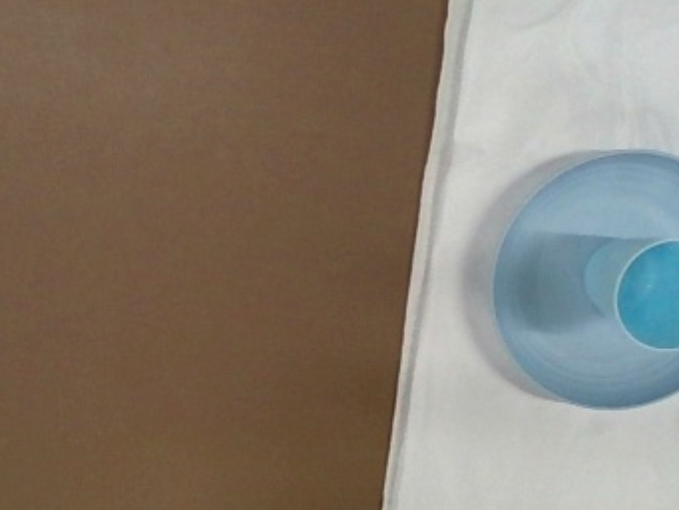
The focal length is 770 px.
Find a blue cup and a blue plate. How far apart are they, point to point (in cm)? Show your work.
Blue cup: at (674, 295), depth ≈ 54.6 cm
Blue plate: at (626, 379), depth ≈ 60.2 cm
Difference across the image ≈ 6.5 cm
Depth difference = 60.2 − 54.6 = 5.6 cm
Total distance = √(difference across the image² + depth difference²) = √(6.5² + 5.6²) = 8.6 cm
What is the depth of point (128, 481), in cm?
64.3
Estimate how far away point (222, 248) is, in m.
0.602
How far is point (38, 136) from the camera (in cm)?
58.8
